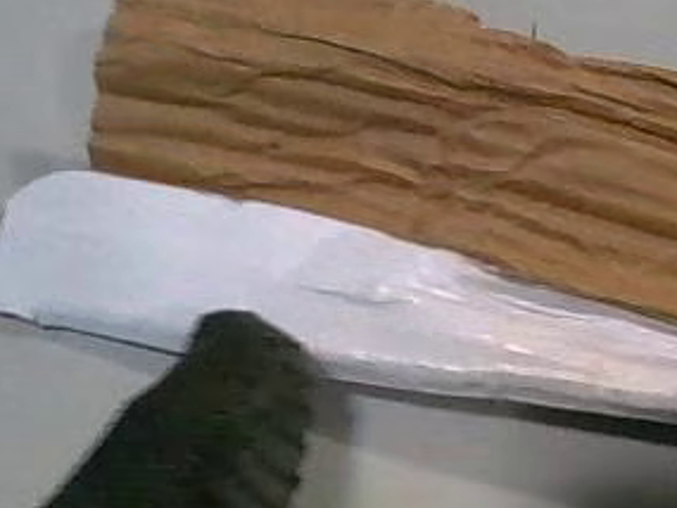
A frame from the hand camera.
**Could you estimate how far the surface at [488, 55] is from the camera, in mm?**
Roughly 131 millimetres.

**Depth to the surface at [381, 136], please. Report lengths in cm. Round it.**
Roughly 13 centimetres.

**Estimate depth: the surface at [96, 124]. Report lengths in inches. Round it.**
Roughly 6 inches.

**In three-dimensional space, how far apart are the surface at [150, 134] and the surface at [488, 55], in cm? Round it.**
Roughly 5 centimetres.

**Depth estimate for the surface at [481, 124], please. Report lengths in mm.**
Roughly 126 millimetres.

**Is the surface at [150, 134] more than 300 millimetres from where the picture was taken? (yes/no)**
No.

